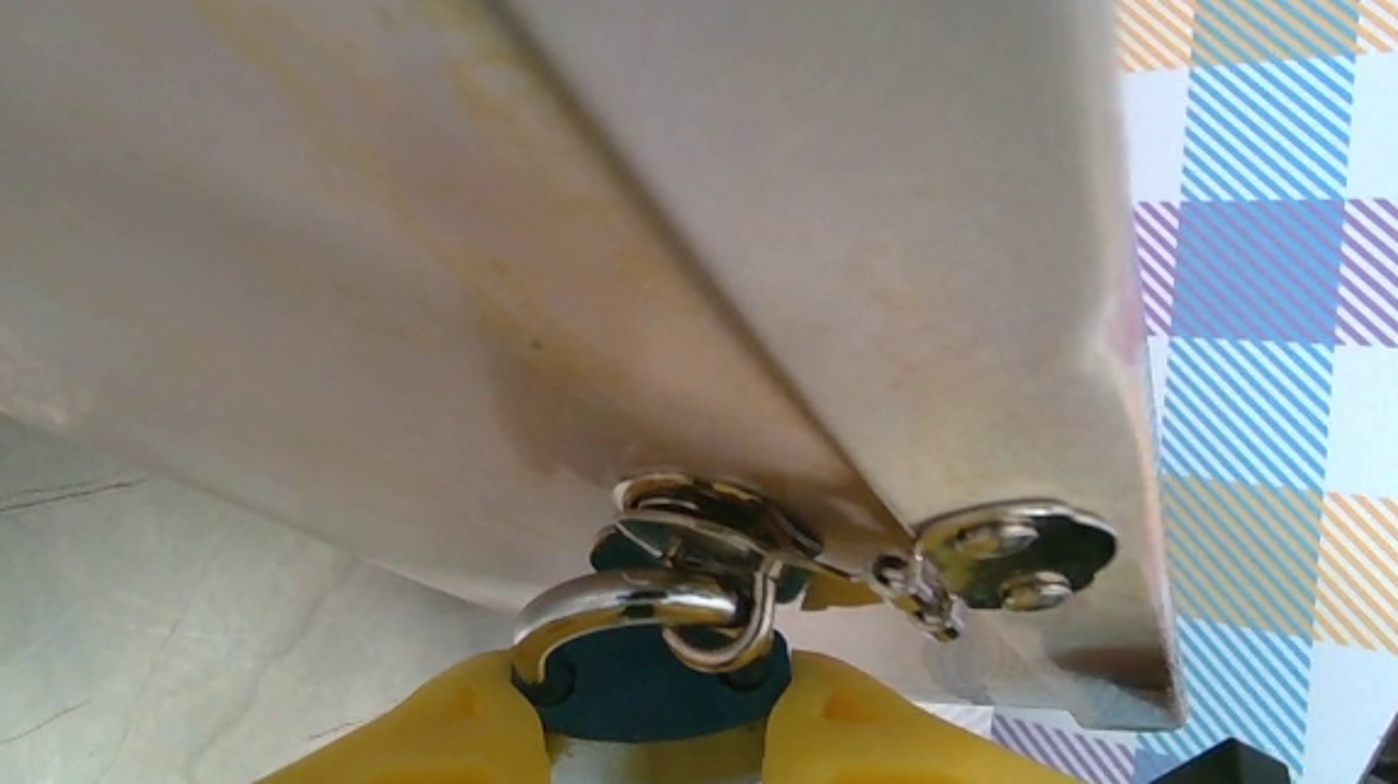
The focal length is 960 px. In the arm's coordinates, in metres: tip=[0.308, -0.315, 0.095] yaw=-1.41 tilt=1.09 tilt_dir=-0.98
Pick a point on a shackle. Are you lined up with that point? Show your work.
Shackle: at (641, 612)
Spot straight below the gripper: (183, 600)
Offset right in the image ≈ -0.015 m (measured in the arm's xy plane; from this camera angle, the point appears right of the landing spot)
Offset up in the image ≈ 0.017 m
Image right, in the arm's axes = (cos(yaw), sin(yaw)) = (cos(-1.41), sin(-1.41)) = (0.160, -0.987)
Image up, in the arm's axes = (-sin(yaw), cos(yaw)) = (0.987, 0.160)
Move = offset right × image right + offset up × image up = -0.015 × (0.160, -0.987) + 0.017 × (0.987, 0.160) = (0.014, 0.018) m
Target = tip + move = (0.308, -0.315) + (0.014, 0.018) = (0.322, -0.297) m
Distance to move = √(0.014² + 0.018²) = 0.023 m
Lined up (within 0.02 m)? 0.023 ≥ 0.02, so no
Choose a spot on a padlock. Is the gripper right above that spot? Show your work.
Padlock: at (653, 678)
Spot straight below the gripper: (183, 600)
Offset right in the image ≈ -0.008 m (measured in the arm's xy plane; from this camera angle, the point appears right of the landing spot)
Offset up in the image ≈ 0.008 m (measured in the arm's xy plane; from this camera angle, the point appears below the landing spot)
Image right, in the arm's axes = (cos(yaw), sin(yaw)) = (cos(-1.41), sin(-1.41)) = (0.160, -0.987)
Image up, in the arm's axes = (-sin(yaw), cos(yaw)) = (0.987, 0.160)
Move = offset right × image right + offset up × image up = -0.008 × (0.160, -0.987) + 0.008 × (0.987, 0.160) = (0.007, 0.009) m
Target = tip + move = (0.308, -0.315) + (0.007, 0.009) = (0.315, -0.306) m
Distance to move = √(0.007² + 0.009²) = 0.011 m
Lined up (within 0.02 m)? 0.011 < 0.02, so yes
